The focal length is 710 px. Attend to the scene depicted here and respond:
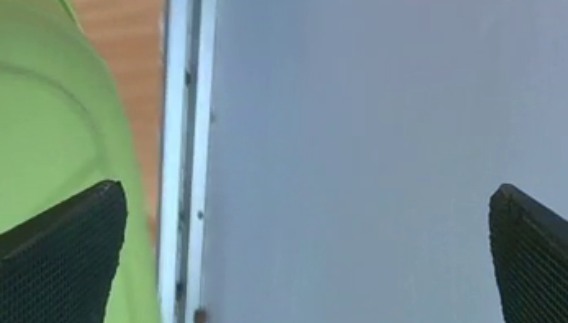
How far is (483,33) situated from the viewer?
259 millimetres

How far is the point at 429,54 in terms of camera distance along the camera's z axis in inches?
10.97

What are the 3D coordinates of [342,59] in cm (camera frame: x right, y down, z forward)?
(2.7, -4.6, 31.3)

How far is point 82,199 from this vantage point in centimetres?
13.3

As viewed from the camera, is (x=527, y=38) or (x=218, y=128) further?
(x=218, y=128)

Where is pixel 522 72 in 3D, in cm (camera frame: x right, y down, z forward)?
(8.7, -3.2, 25.0)

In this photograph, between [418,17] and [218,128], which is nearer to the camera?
[418,17]

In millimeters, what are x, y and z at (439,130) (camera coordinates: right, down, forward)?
(63, -13, 282)

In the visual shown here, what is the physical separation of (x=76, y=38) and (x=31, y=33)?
0.054 ft

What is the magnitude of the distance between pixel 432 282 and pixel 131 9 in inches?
6.73

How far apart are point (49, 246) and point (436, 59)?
196 mm

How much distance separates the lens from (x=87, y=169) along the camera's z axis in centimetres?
21.4

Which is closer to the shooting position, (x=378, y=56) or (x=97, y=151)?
(x=97, y=151)

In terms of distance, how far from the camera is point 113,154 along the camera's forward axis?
222 mm

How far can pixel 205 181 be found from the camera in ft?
1.342

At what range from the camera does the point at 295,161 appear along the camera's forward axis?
1.151ft

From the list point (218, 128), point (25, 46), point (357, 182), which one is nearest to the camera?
point (25, 46)

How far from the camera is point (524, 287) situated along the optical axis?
0.121 m

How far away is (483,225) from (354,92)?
82 millimetres

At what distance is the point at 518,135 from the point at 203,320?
0.249 m

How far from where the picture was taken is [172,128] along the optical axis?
0.335m

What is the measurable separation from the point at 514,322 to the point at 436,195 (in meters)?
0.163

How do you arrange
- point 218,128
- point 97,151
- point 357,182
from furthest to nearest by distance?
point 218,128
point 357,182
point 97,151
